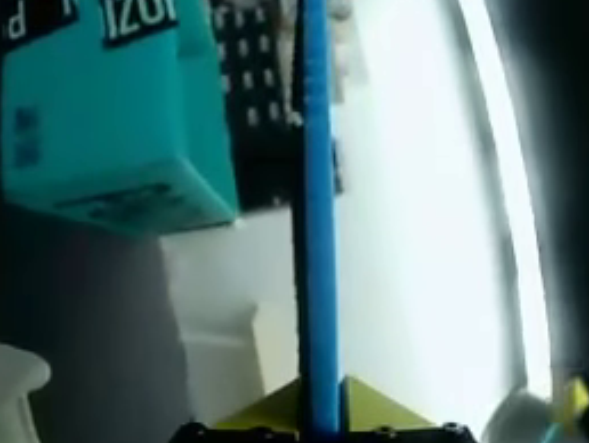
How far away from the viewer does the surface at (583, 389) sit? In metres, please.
0.29
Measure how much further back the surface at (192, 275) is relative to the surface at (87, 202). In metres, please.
2.67
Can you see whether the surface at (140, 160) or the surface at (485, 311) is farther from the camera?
surface at (485, 311)
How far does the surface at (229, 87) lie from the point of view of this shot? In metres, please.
2.78
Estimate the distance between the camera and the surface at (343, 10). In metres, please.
3.20
